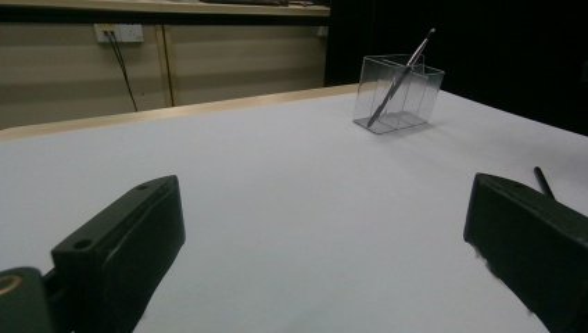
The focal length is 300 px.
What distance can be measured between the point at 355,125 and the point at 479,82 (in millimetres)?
701

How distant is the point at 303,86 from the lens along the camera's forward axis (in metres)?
1.92

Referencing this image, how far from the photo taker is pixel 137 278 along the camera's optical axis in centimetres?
6.7

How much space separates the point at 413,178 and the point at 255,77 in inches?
58.99

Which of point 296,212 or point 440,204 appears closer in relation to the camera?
point 296,212

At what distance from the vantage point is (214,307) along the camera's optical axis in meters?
0.19

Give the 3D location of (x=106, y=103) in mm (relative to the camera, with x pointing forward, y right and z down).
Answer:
(1342, -846, -285)

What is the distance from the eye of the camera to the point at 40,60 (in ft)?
3.77

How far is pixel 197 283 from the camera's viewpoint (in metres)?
0.21

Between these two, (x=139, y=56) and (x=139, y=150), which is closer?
(x=139, y=150)

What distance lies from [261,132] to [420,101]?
251 millimetres

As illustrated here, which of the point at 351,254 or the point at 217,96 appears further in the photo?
the point at 217,96

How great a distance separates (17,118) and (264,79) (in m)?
1.13

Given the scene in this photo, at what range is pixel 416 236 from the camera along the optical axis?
0.27 m

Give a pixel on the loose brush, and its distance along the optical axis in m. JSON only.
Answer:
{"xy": [542, 182], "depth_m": 0.358}

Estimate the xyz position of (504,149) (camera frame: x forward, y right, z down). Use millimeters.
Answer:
(440, 309, -26)

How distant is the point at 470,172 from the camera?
0.37 meters

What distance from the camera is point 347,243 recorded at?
25.2 centimetres
